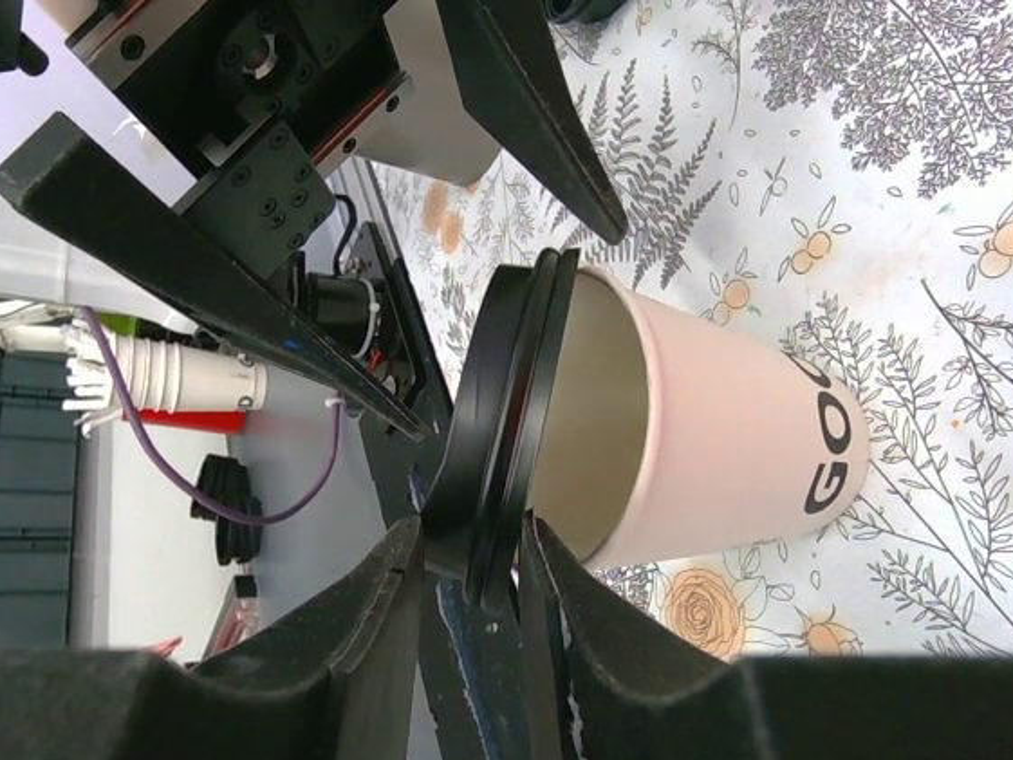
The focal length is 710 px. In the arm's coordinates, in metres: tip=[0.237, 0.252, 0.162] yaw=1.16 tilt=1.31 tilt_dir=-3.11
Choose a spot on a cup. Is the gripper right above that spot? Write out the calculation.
Cup: at (696, 441)
Spot straight below the gripper: (478, 532)
Error right in the picture ~ 0.012 m
Error up in the picture ~ 0.022 m
Picture right, in the arm's axes = (cos(yaw), sin(yaw)) = (cos(1.16), sin(1.16)) = (0.399, 0.917)
Picture up, in the arm's axes = (-sin(yaw), cos(yaw)) = (-0.917, 0.399)
Move = error right * picture right + error up * picture up = 0.012 * (0.399, 0.917) + 0.022 * (-0.917, 0.399) = (-0.015, 0.020) m
Target = tip + move = (0.237, 0.252) + (-0.015, 0.020) = (0.222, 0.272) m
Length of the move = sqrt((-0.015)**2 + 0.020**2) = 0.025 m
Lined up (within 0.02 m)? 0.025 >= 0.02, so no
